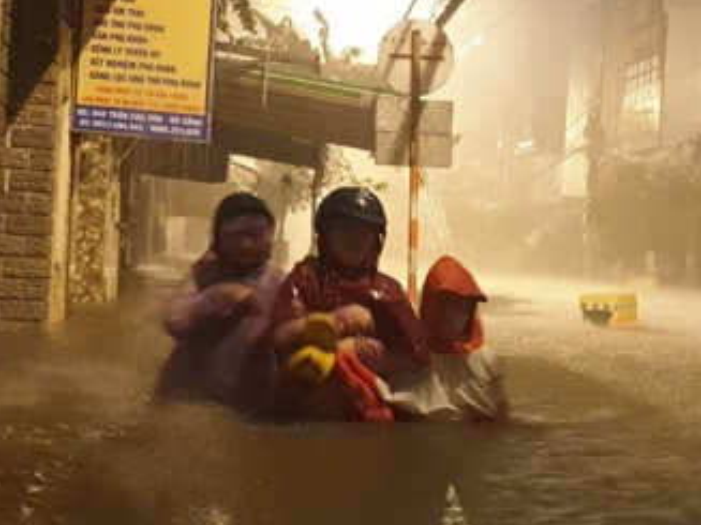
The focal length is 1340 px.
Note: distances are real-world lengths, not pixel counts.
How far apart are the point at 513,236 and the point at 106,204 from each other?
60.0m

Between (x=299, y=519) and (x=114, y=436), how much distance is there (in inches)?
86.4

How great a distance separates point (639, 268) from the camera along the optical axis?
174 feet

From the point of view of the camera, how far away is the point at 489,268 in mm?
72345

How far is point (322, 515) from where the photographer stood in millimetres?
4938

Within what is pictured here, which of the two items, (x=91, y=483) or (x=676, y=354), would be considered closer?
(x=91, y=483)

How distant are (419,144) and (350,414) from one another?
6.66 m

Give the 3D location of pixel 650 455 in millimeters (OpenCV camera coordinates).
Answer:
(1516, 975, 6614)

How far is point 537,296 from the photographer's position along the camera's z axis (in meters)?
31.7

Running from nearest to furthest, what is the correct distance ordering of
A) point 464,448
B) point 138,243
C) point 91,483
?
point 91,483, point 464,448, point 138,243

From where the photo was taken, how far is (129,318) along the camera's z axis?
53.1 feet

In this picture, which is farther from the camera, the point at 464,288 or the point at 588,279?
the point at 588,279

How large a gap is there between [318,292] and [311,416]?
2.29 feet

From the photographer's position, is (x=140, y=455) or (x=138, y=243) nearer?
(x=140, y=455)

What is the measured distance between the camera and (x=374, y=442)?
679 cm

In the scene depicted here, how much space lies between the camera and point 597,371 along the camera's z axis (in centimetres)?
1151

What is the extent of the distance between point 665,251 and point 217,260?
4489 centimetres

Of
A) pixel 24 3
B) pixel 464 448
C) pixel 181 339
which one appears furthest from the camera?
pixel 24 3

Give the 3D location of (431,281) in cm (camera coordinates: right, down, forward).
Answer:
(48, 11, 771)

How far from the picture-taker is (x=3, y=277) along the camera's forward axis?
12.3m

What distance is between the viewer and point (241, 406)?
25.2 feet

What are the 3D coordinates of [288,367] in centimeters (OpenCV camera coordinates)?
(-32, 57, 723)

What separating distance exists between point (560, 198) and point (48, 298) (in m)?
58.8
